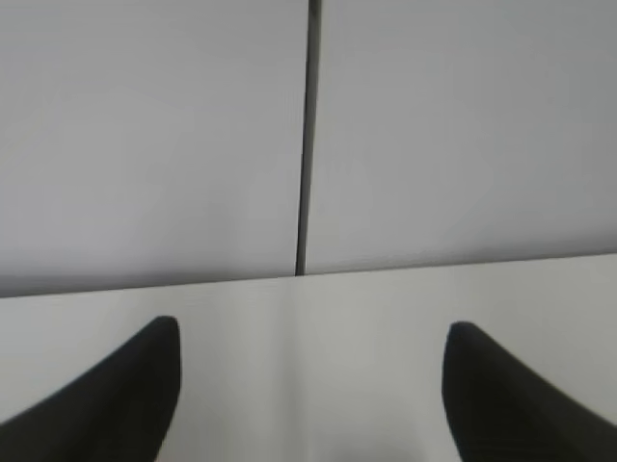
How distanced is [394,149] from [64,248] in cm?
26.5

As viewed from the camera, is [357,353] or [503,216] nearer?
[357,353]

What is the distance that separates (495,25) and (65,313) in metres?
0.372

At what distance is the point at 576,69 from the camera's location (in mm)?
314

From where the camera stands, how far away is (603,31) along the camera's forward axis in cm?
29.7

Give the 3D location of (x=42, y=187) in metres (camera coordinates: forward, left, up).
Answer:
(0.327, 0.182, 0.019)

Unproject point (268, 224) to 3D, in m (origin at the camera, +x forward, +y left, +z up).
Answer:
(0.377, 0.032, -0.007)

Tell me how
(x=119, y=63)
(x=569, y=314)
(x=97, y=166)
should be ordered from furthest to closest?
(x=569, y=314)
(x=97, y=166)
(x=119, y=63)

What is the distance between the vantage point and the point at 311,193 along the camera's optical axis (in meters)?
0.358

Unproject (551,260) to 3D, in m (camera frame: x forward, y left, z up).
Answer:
(0.446, -0.227, -0.042)

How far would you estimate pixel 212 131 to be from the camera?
1.013ft

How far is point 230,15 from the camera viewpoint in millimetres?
258

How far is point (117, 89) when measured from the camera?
281 millimetres

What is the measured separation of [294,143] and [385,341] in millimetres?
174

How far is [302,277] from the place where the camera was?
418 millimetres

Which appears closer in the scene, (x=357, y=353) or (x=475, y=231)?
(x=357, y=353)

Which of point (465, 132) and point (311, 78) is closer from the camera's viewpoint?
point (311, 78)

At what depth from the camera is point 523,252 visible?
45.8 centimetres

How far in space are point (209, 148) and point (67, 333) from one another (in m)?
0.188

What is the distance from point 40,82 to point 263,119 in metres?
0.129

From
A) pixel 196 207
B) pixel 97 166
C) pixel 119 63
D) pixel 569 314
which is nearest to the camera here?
pixel 119 63

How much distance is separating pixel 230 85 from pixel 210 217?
115 millimetres

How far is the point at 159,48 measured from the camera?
266mm
